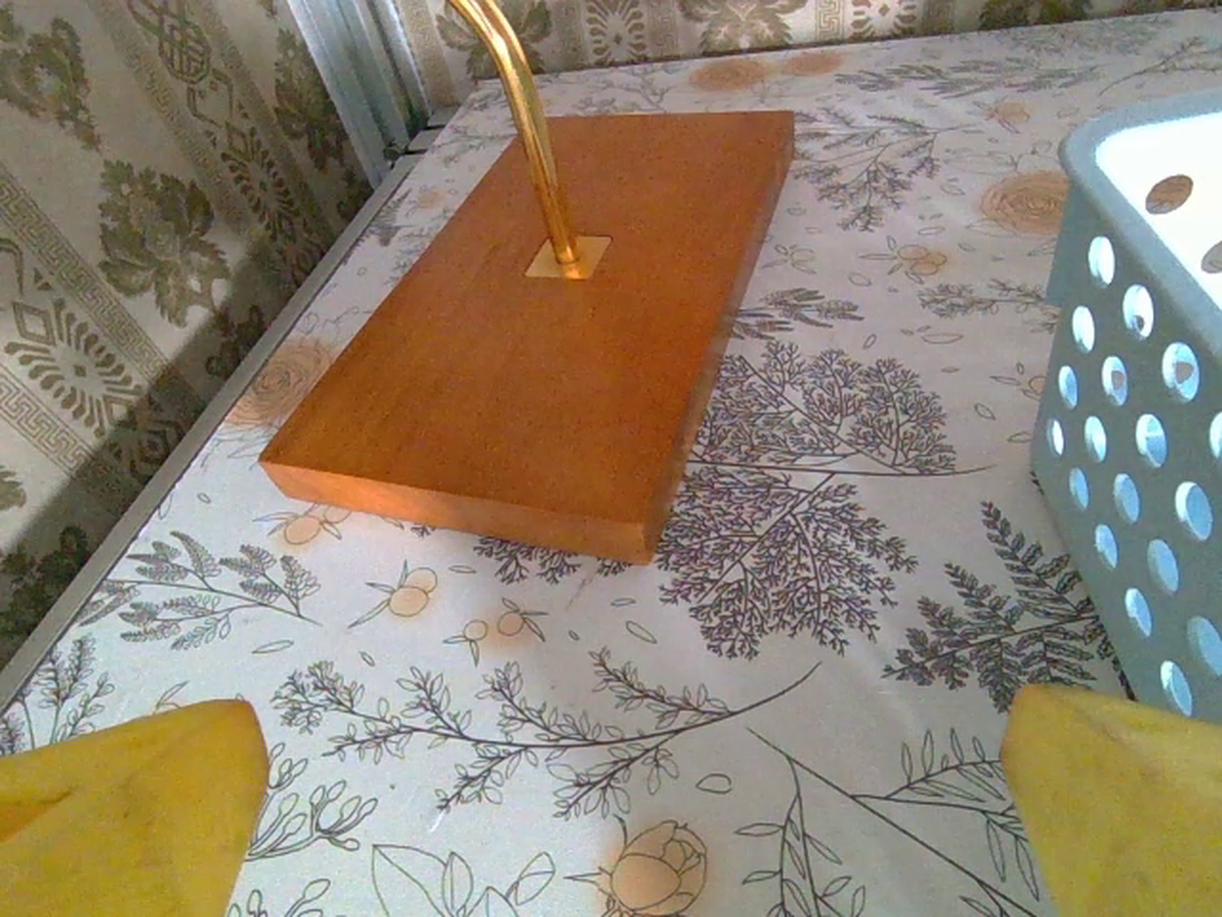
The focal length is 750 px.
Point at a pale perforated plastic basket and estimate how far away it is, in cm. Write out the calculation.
Position in the image: (1127, 447)
Opposite edges: (1127, 109), (1127, 675)
Size in pixels = 675 - 109 = 566 px
Real size ≈ 10.7 cm
Distance = focal length · real size / size in pixels = 750 · 10.7 / 566 = 14.2 cm
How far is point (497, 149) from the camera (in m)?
0.365
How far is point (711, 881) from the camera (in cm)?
14.0
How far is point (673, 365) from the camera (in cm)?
21.3
